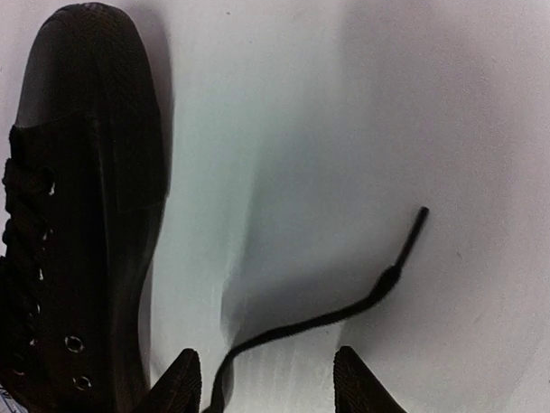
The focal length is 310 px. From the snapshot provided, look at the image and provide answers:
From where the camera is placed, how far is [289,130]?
0.095 meters

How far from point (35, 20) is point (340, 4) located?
0.231 m

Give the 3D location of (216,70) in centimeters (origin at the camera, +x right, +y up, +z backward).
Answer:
(-2.1, 4.9, -10.2)

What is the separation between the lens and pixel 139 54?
0.316ft

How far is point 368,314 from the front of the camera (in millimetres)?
91

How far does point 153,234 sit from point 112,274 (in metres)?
0.024

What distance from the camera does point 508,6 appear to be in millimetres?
63

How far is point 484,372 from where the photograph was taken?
3.03 inches

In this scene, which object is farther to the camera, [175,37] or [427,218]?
[175,37]

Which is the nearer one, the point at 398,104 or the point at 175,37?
the point at 398,104

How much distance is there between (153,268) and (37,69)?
0.095 m

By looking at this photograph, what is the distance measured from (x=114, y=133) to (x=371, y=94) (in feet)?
0.263

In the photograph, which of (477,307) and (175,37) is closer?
(477,307)

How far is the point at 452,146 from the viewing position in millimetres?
77

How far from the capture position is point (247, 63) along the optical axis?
9.8 cm

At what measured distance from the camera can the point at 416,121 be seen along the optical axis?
0.080 metres

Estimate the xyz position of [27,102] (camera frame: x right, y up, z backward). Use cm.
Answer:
(-9.5, 4.0, -8.9)

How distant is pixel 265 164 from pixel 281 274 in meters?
0.036

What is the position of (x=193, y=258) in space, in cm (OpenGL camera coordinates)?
(-3.1, -2.0, -11.4)

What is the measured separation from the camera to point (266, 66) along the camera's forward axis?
95 millimetres
